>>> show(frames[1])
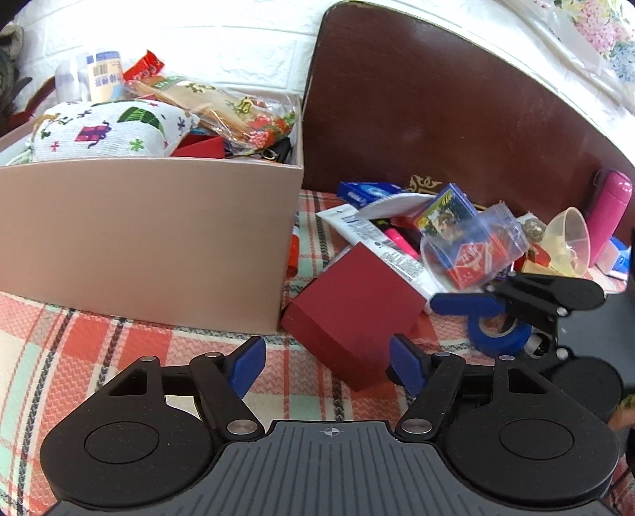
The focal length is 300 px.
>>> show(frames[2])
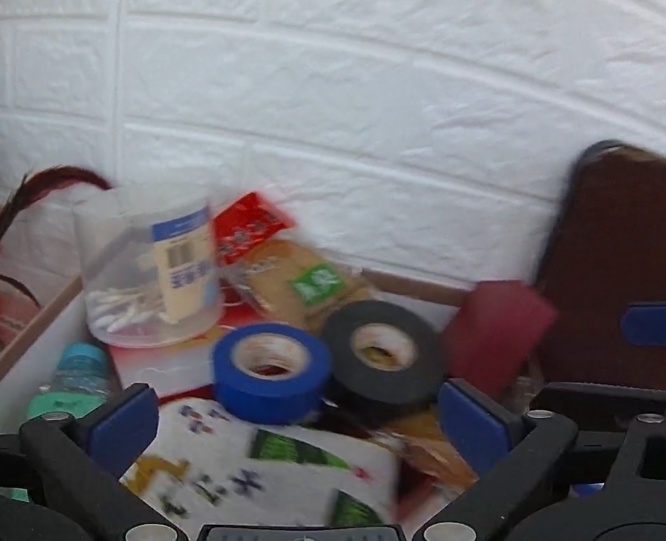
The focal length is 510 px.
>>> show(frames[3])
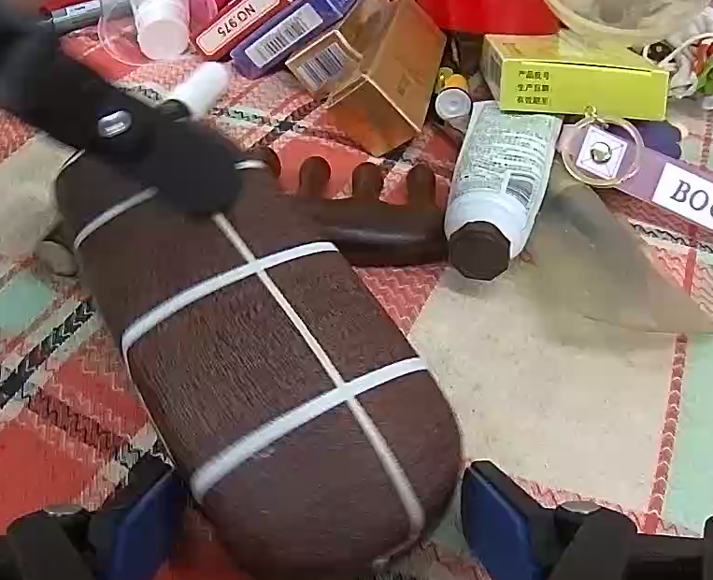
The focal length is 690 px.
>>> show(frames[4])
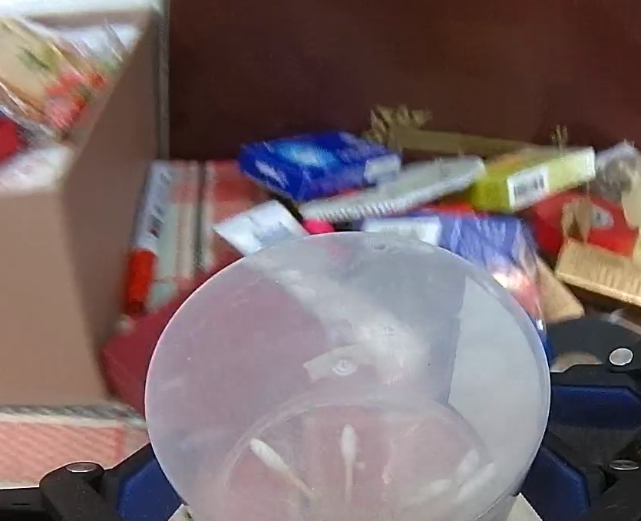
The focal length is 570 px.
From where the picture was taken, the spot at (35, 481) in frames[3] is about sixteen centimetres away.
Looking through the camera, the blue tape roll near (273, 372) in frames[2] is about twenty-five centimetres away.
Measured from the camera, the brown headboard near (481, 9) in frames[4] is thirty-eight centimetres away.
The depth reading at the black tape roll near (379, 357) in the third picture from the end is twenty-nine centimetres.
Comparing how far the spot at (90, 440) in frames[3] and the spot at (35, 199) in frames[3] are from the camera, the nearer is the spot at (90, 440) in frames[3].
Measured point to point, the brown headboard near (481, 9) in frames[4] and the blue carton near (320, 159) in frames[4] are seventeen centimetres apart.
